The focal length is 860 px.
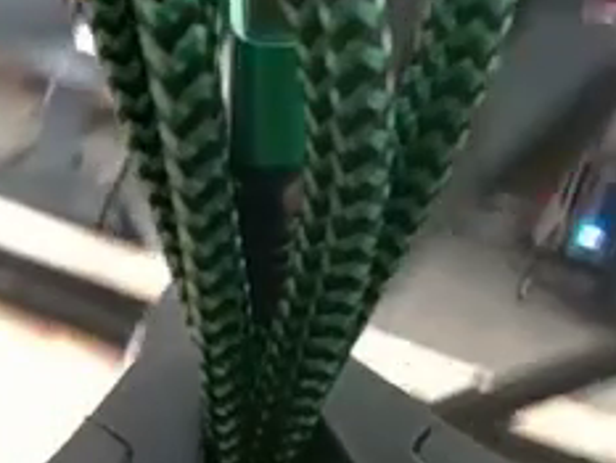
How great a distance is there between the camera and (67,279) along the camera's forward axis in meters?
0.650

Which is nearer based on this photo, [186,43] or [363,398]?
[186,43]

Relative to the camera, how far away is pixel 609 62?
21.3 cm

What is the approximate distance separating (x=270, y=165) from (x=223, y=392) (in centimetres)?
2.0

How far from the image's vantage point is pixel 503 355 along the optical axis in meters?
3.269

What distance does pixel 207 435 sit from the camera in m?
0.077

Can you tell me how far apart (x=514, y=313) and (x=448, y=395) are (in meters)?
3.286

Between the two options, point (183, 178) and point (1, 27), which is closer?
point (183, 178)

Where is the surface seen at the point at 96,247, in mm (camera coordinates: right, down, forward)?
(-188, 14, 741)

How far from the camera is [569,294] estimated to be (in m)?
3.981

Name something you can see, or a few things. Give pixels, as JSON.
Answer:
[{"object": "green braided cable", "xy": [276, 72]}]

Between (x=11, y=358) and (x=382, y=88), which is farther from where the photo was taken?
(x=11, y=358)

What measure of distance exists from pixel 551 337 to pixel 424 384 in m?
3.080

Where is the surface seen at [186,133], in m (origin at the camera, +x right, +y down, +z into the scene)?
(-0.009, -0.007, 0.063)

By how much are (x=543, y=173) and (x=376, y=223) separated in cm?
16.8

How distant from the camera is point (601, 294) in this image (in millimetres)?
3924

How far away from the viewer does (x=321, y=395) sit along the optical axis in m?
0.077

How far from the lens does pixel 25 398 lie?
0.501m
